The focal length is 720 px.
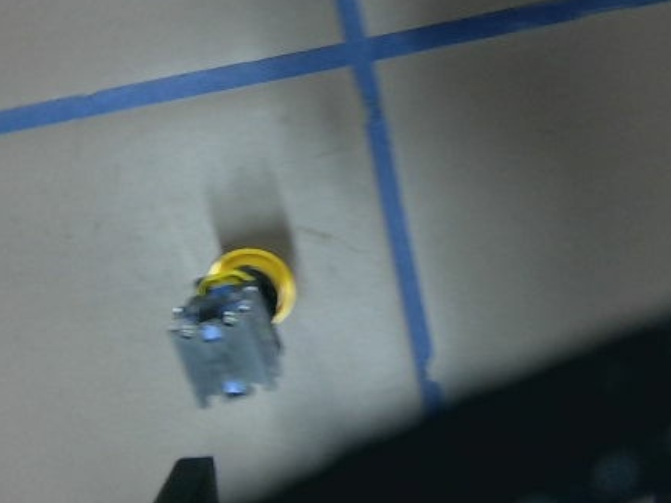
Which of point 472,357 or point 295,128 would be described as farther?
point 472,357

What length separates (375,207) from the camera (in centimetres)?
32.9

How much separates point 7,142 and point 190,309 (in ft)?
0.404

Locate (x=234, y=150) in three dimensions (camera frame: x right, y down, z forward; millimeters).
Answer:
(-45, -45, 323)

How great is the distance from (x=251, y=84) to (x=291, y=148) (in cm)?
3.3

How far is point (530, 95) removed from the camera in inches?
12.28

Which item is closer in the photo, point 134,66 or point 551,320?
point 134,66

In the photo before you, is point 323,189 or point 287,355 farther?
point 287,355

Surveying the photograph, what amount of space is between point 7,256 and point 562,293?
0.259 metres

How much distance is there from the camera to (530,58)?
30.7 cm

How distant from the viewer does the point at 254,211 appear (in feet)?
1.087

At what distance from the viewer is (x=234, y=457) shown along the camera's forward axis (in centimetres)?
37.0

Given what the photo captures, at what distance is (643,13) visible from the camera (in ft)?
0.983

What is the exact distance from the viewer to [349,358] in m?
0.352

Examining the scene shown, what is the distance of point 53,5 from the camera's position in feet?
1.007

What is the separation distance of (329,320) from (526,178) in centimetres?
11.4

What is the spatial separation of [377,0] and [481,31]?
0.047 metres

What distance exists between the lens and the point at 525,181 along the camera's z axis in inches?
12.74

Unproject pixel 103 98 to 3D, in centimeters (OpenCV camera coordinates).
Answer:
(-10.1, -6.7, 31.8)

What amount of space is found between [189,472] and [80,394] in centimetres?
23.9

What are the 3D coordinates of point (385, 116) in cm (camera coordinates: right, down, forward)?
(2.2, -6.0, 31.7)
